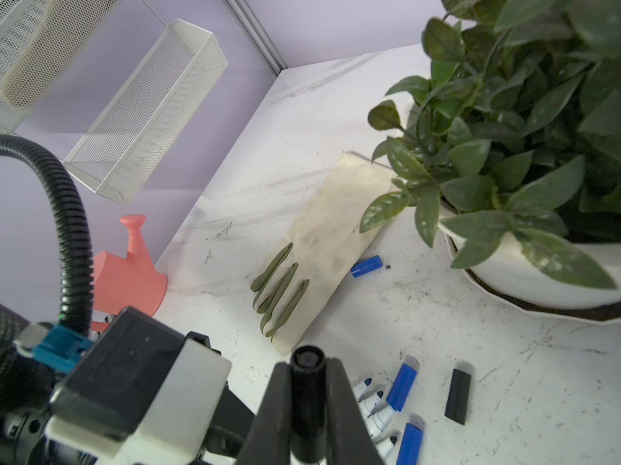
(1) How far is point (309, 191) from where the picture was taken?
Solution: About 0.414 m
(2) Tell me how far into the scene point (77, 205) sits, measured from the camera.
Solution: About 0.106 m
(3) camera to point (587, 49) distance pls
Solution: About 0.093 m
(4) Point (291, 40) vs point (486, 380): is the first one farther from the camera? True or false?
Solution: True
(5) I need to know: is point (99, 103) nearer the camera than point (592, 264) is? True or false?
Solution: False
